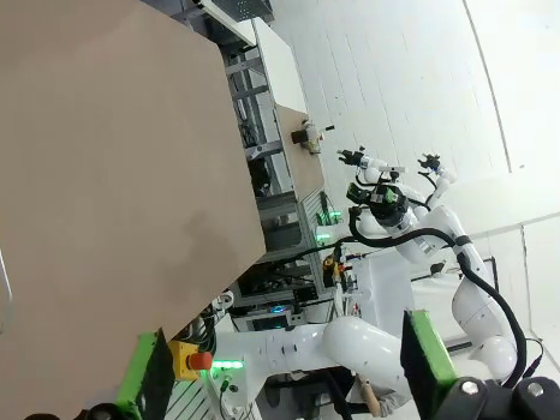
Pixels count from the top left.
The surface at (501, 88) — depth? Report lengths in feet.
=> ~13 ft
The surface at (183, 181) — depth? Report lengths in feet.
=> ~3 ft
The surface at (471, 197) — depth? Report lengths in feet.
=> ~14 ft
The surface at (379, 311) — depth? Report lengths in feet.
=> ~9 ft
The surface at (344, 352) — depth? Report lengths in feet.
=> ~3 ft
